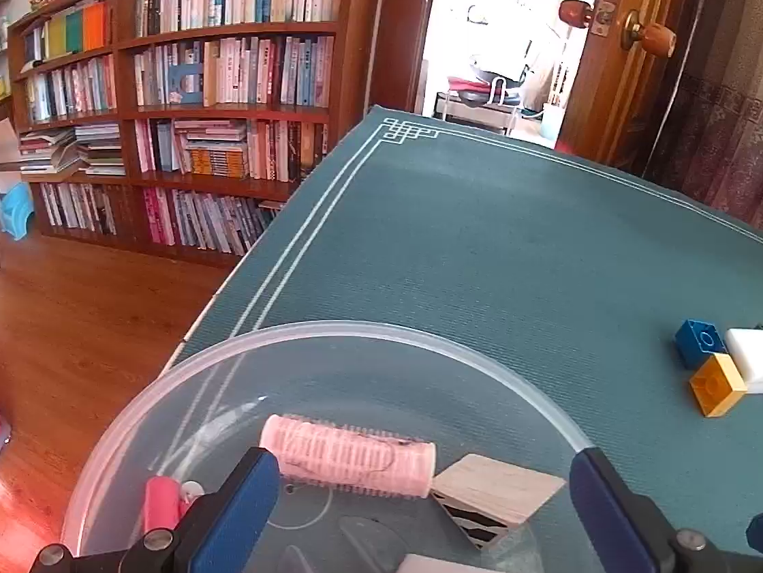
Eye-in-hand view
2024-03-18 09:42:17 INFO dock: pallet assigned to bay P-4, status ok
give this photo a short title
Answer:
gripper over a clear bowl
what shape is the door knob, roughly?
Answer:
the door knob is rounded.
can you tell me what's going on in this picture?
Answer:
a gripper is reaching over a clear bowl of small items on a dark green surface, with full bookshelves and an open door in the background.
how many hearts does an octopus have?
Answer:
an octopus has three hearts.
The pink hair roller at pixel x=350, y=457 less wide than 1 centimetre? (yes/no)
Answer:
no
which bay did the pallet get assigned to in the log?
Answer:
the pallet was assigned to bay P-4.
